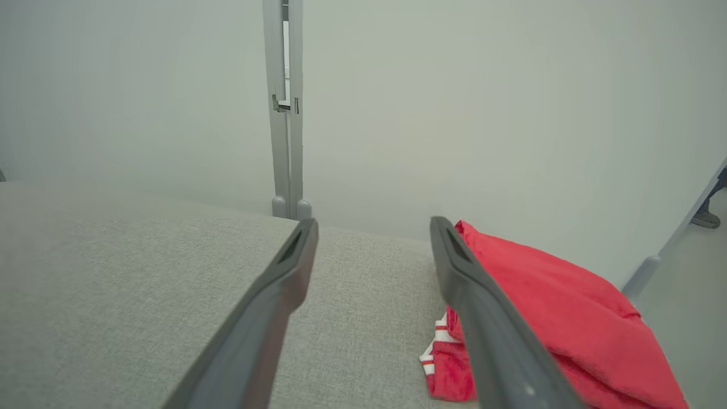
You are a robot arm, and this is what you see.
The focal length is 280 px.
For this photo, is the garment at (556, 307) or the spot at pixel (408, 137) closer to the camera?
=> The garment at (556, 307).
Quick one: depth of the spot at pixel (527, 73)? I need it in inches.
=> ~21.7 in.
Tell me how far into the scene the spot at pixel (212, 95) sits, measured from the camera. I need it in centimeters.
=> ~66.3 cm.
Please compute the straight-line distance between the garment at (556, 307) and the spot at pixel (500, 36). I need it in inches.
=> ~20.3 in.
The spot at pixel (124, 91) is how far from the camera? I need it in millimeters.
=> ~686 mm.
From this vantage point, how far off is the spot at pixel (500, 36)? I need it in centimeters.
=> ~53.1 cm.
